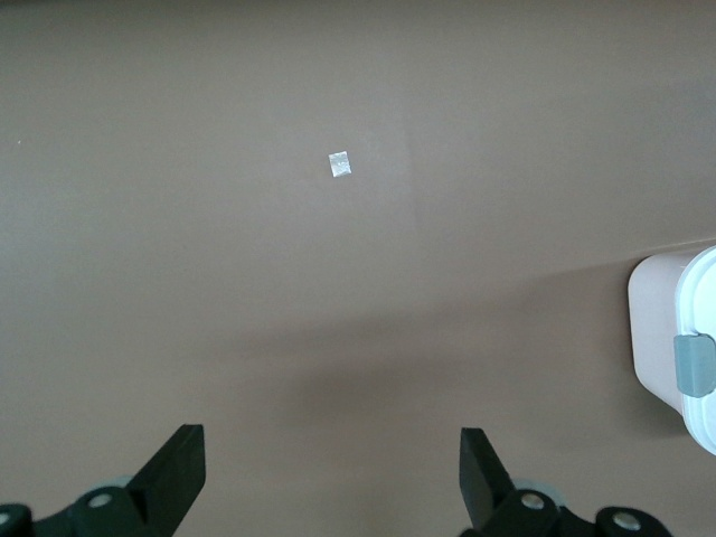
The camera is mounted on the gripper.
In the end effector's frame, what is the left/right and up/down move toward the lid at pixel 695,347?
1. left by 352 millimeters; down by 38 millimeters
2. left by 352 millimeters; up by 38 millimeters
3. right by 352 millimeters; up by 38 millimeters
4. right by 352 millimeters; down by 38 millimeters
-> 4
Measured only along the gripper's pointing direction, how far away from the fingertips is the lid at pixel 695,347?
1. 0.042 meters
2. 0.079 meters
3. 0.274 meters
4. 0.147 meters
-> 3
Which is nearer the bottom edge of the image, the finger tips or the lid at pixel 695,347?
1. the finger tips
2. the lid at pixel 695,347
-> 1
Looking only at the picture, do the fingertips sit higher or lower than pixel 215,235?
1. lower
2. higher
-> 1
